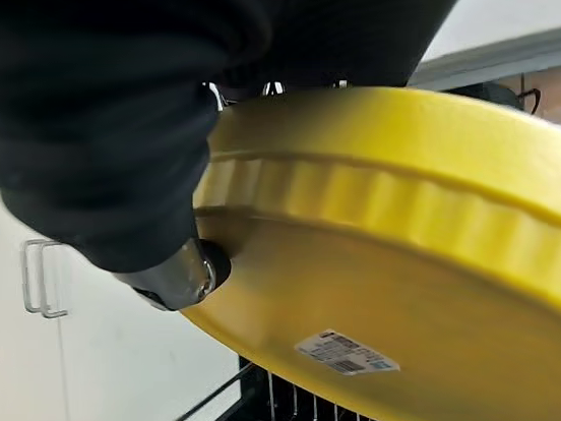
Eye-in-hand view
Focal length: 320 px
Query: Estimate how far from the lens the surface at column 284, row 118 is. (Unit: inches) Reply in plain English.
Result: The depth is 3.0 inches.
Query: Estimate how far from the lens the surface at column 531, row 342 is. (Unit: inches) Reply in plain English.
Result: The depth is 3.8 inches.
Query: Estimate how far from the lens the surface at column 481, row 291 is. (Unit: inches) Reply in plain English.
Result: The depth is 3.2 inches.
